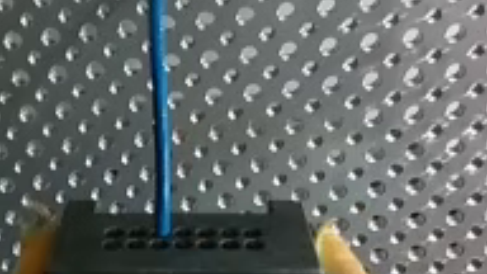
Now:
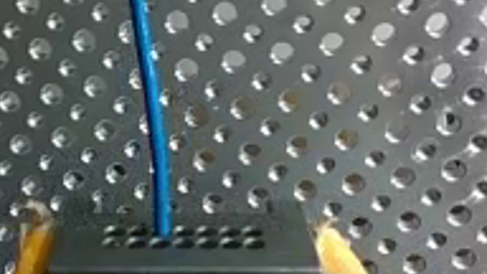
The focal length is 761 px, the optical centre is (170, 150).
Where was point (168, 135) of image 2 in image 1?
hidden
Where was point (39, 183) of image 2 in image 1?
hidden
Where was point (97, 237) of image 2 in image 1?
on the gripper
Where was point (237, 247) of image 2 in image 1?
on the gripper
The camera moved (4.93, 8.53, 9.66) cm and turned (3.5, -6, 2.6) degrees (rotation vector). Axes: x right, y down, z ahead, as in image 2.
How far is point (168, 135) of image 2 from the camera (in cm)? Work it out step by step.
In image 1: hidden, so can't triangulate
Depth ≈ 32.8 cm
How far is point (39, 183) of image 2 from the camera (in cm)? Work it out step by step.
In image 1: hidden, so can't triangulate
Depth ≈ 34.6 cm
